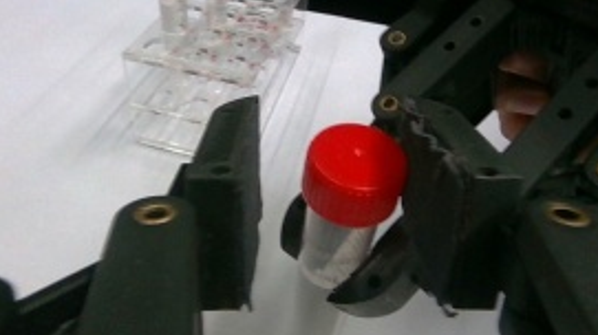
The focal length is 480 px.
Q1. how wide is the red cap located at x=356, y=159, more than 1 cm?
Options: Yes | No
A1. Yes

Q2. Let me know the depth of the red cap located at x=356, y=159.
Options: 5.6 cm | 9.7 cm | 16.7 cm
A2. 9.7 cm

